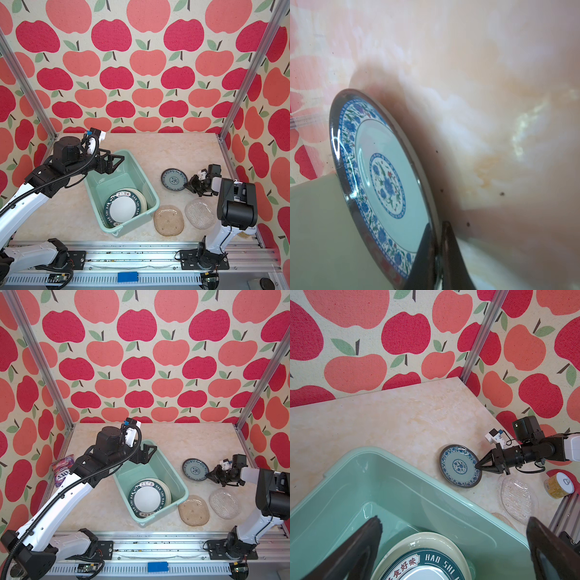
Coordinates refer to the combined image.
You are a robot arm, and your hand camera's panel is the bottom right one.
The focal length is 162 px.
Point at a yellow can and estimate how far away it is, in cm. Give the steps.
Pixel: (558, 486)
Edge pixels: (548, 493), (570, 479)
Size in pixels = √((570 − 548)² + (493 − 479)²) = 26 px
Actual size ≈ 9.4 cm
Depth = focal length × actual size / size in pixels = 162 × 9.4 / 26 = 58.6 cm
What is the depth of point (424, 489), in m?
0.28
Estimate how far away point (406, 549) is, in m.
0.33
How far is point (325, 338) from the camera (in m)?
0.42
